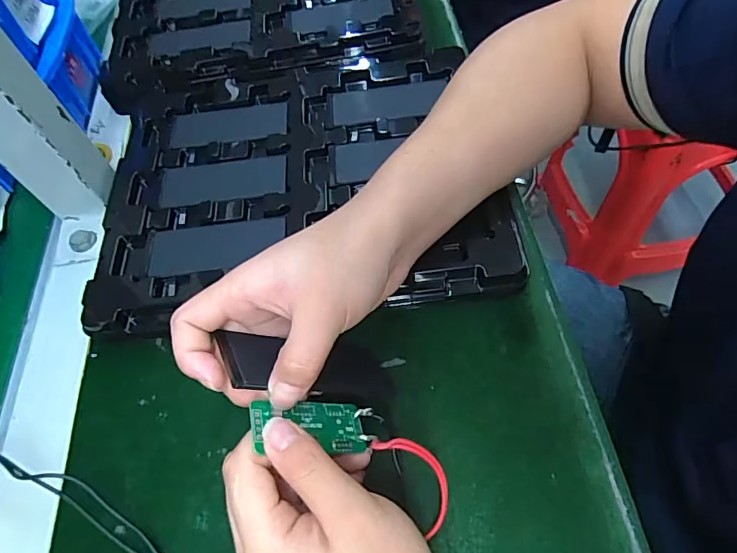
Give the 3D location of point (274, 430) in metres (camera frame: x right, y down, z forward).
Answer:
(-0.039, 0.064, 0.199)

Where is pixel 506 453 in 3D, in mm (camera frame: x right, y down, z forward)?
(73, 94, 254)

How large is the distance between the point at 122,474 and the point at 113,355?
77 mm

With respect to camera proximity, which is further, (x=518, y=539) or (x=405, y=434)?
(x=405, y=434)

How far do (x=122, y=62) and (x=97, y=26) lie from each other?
117 millimetres

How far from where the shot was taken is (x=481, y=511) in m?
0.24

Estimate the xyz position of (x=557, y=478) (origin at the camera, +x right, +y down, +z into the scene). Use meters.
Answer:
(0.097, 0.103, 0.246)

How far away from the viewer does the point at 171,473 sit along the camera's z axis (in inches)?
10.51

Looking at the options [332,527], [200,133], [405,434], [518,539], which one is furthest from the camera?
[200,133]

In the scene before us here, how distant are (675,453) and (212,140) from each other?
38.8 cm

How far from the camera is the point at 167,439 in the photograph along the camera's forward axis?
27.7 centimetres

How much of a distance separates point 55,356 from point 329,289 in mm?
214

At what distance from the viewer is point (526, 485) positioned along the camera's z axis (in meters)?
0.24

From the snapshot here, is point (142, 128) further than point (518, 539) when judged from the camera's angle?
Yes

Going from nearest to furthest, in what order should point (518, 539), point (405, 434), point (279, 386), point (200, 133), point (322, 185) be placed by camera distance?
point (279, 386), point (518, 539), point (405, 434), point (322, 185), point (200, 133)

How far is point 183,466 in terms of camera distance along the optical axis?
26.9cm

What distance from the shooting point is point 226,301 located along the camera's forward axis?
0.719ft

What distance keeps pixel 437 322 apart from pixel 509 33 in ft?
0.62

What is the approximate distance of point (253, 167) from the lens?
354 millimetres

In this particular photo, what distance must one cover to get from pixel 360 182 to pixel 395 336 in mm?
113

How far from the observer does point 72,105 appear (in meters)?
0.41

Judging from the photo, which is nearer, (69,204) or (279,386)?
(279,386)

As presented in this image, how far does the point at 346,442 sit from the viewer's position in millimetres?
222
